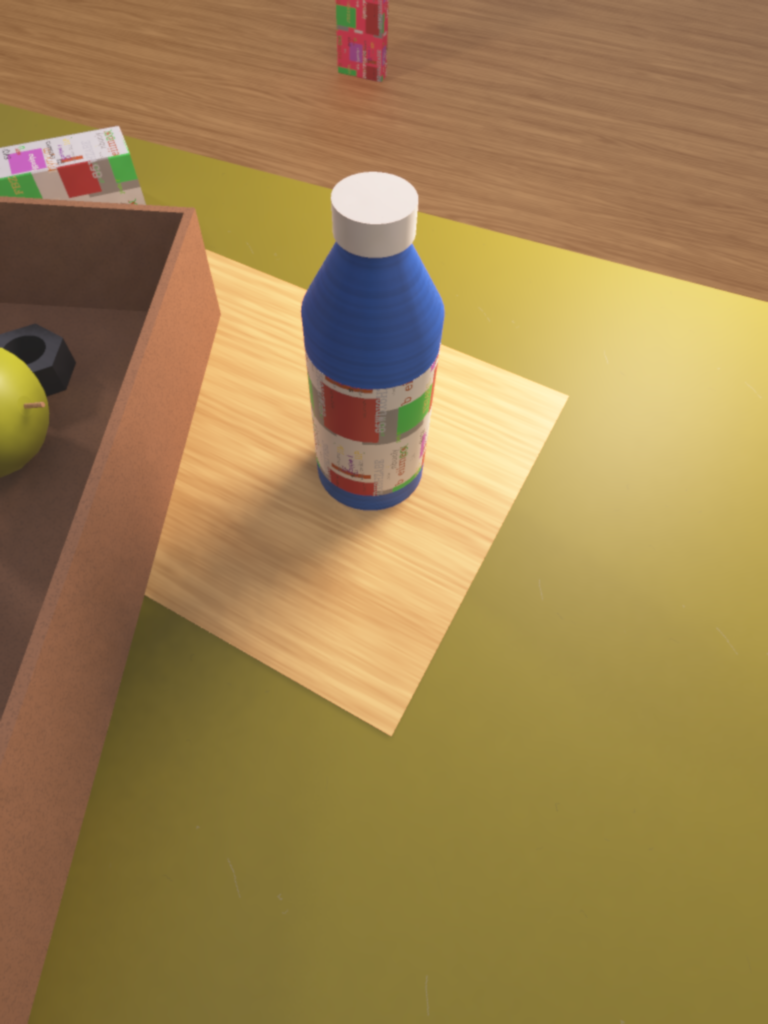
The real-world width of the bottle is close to 2.2 inches.
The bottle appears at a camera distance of 9.5 inches.
